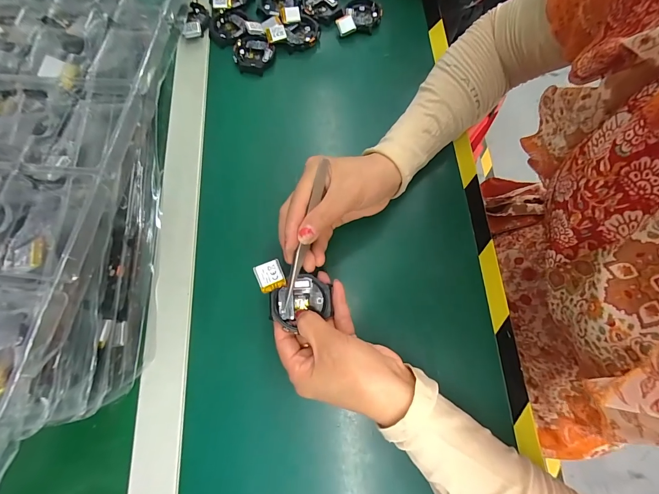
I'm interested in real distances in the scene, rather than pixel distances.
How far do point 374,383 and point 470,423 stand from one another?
8.3cm

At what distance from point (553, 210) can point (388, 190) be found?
131mm

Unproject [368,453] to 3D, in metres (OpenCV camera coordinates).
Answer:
(0.032, 0.173, 0.266)

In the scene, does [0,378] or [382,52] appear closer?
[0,378]

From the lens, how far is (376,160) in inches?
10.96

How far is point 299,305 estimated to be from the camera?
0.28m

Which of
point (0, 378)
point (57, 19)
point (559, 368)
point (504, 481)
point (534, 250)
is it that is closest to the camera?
point (0, 378)

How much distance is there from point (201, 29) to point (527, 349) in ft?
1.81

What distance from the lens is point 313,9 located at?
1.331ft

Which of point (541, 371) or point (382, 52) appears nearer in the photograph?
point (541, 371)

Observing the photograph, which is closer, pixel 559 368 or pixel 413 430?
pixel 413 430

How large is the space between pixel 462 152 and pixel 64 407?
0.43m

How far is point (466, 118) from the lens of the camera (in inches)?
12.90

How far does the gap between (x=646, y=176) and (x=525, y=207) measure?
8.43 inches

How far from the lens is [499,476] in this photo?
208 mm

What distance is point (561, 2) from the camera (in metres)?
0.24

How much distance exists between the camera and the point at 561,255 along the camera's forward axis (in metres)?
0.25

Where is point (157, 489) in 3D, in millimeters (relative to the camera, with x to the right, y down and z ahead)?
(-145, 205, 266)

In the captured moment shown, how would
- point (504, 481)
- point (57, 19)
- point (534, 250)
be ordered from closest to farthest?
point (504, 481)
point (57, 19)
point (534, 250)

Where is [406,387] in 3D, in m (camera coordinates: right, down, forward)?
(0.054, 0.098, 0.222)

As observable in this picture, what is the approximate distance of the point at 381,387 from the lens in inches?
8.57

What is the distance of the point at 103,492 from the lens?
38.1 centimetres
